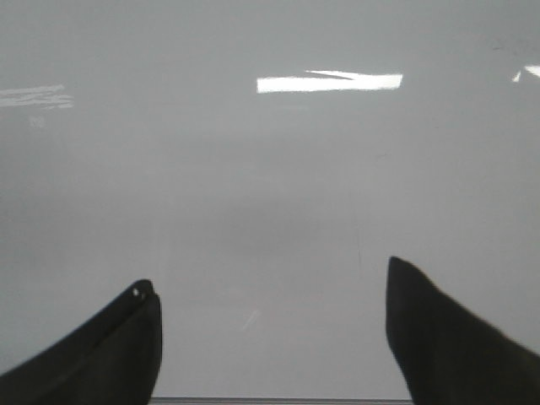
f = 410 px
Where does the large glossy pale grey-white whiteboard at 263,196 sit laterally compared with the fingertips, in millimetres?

8 mm to the left to line up with the large glossy pale grey-white whiteboard at 263,196.

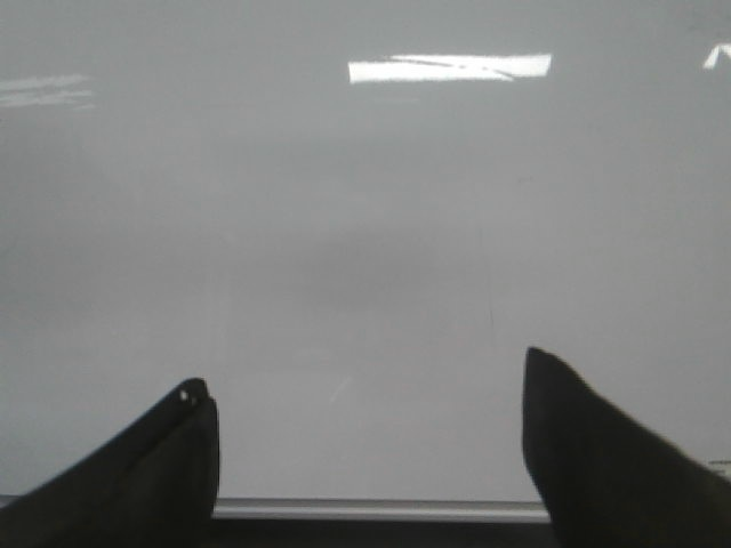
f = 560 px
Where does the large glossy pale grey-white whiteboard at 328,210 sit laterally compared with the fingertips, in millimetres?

27 mm to the left to line up with the large glossy pale grey-white whiteboard at 328,210.

